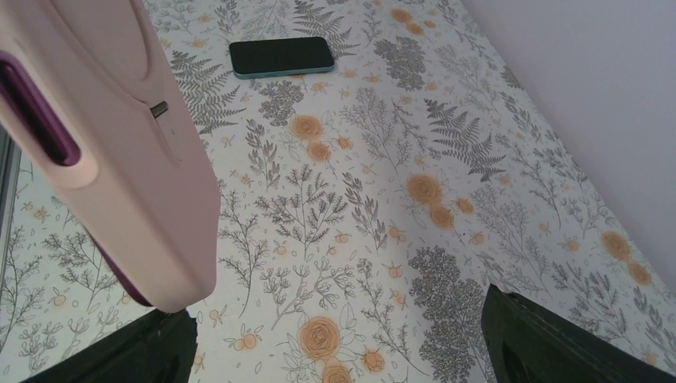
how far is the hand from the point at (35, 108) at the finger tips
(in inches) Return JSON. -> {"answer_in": 3.2}
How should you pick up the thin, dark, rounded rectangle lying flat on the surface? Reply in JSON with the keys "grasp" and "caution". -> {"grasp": "close the jaws gently on its two long edges", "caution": "avoid pressing on or scratching its flat dark face"}
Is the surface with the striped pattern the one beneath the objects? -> The surface has a floral pattern, not stripes.
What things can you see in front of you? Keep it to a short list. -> A pink object, a flat phone-like item, a floral-patterned surface
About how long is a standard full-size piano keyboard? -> About 1.2 metres (4 feet)
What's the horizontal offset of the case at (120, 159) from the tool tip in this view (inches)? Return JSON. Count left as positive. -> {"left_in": 1.8}
